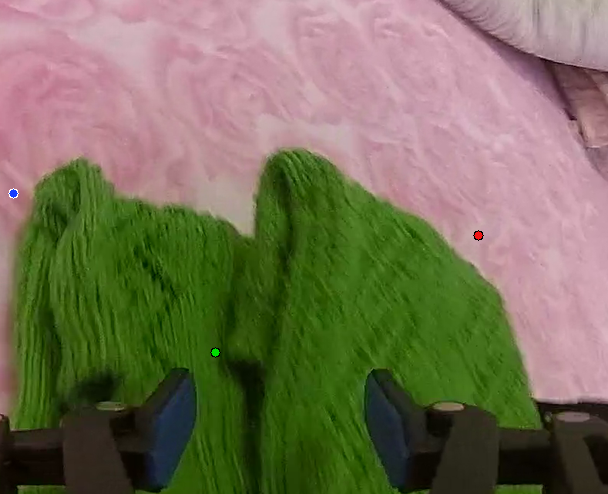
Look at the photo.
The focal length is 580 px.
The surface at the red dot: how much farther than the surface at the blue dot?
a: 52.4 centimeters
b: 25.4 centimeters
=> b: 25.4 centimeters
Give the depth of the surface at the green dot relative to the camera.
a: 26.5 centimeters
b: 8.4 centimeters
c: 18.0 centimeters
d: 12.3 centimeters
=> c: 18.0 centimeters
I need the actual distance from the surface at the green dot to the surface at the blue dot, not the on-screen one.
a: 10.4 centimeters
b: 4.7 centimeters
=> a: 10.4 centimeters
